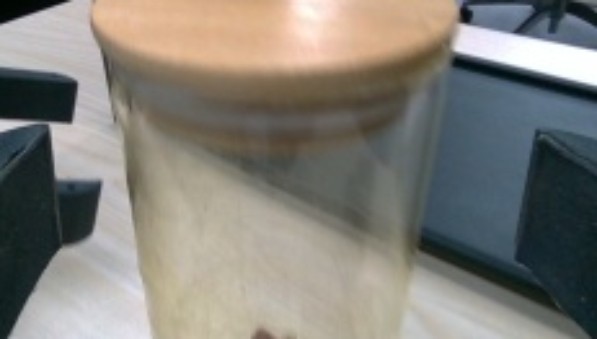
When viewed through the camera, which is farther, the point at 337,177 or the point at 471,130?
the point at 471,130

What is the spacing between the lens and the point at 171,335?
126mm

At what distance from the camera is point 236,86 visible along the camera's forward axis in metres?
0.078

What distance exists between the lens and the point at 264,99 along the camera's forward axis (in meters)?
0.080

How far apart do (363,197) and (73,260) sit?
204 millimetres

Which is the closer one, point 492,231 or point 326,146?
point 326,146

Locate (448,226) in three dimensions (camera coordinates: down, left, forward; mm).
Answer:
(26, -71, 283)

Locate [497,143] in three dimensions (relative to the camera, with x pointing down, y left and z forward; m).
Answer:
(-0.016, -0.114, 0.342)

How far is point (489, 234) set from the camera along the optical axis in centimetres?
28.0

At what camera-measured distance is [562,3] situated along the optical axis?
6.640 feet

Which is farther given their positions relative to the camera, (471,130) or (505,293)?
(471,130)

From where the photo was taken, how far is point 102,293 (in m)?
0.247

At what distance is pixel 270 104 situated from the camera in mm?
81

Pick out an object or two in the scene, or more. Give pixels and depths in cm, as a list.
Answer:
- jar (277, 47): 8.3 cm

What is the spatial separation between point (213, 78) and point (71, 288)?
0.204 meters

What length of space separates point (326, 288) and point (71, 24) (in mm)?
479

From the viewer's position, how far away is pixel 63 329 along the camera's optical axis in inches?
9.06

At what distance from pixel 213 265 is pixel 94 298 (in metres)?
0.162
